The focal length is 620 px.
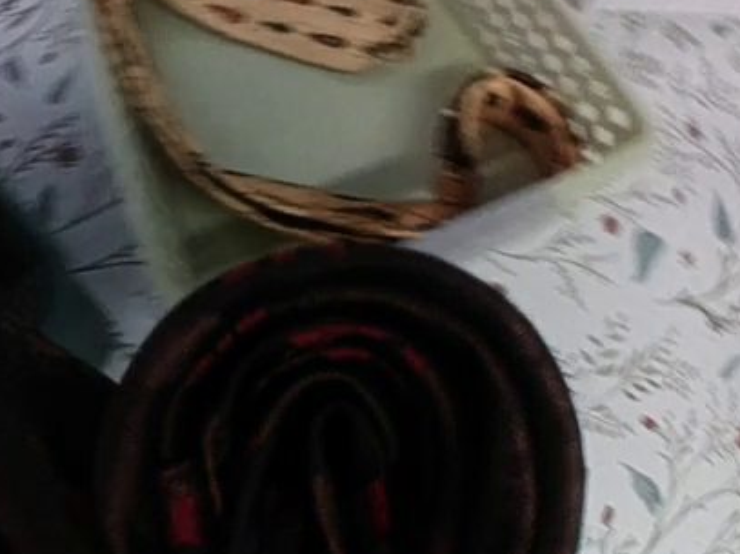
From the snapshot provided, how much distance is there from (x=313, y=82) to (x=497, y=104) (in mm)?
104

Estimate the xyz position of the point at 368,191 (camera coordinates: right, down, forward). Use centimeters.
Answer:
(-0.1, -4.3, 30.8)

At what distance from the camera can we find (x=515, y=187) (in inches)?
11.66

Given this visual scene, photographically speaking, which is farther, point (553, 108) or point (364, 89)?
point (364, 89)

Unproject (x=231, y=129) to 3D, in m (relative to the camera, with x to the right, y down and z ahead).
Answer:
(-0.073, -0.078, 0.316)

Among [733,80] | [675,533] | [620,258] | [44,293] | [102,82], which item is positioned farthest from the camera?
[733,80]

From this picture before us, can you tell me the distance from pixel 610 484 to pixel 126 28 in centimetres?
34.0

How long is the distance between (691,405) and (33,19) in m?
0.45

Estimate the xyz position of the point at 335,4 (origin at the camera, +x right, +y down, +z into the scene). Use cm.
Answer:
(-1.8, -15.7, 33.4)

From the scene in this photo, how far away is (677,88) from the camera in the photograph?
351mm

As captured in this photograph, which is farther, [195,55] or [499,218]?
[195,55]

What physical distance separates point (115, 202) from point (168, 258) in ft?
0.35

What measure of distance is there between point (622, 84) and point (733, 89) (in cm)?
17.9

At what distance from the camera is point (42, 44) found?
1.087 ft

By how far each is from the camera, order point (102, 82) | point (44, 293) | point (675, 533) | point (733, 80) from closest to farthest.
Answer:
point (44, 293)
point (102, 82)
point (675, 533)
point (733, 80)

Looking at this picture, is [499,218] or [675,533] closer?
[499,218]

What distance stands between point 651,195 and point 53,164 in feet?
1.09

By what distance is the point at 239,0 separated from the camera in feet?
1.09

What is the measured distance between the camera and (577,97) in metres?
0.28

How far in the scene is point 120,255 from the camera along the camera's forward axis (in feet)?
0.95

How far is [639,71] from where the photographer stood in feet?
1.16

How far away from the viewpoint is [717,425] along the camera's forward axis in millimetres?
284

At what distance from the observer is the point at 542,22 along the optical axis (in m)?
0.27
